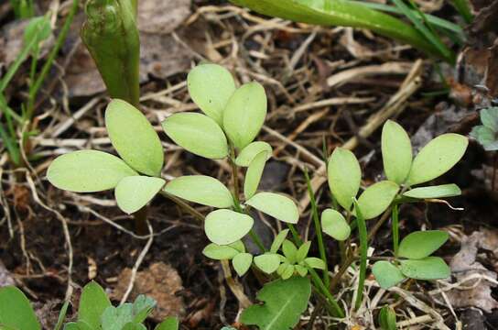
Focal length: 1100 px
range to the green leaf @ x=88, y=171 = 11.4 inches
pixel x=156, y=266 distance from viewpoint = 14.2 inches
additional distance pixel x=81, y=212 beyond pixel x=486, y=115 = 2.2 inches
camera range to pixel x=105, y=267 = 14.3 inches
